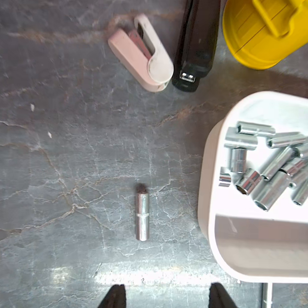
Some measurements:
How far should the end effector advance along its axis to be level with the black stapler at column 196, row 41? About 16.5cm, forward only.
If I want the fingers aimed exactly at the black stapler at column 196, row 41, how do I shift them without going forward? Shift it 2.8cm to the right and 10.4cm up.
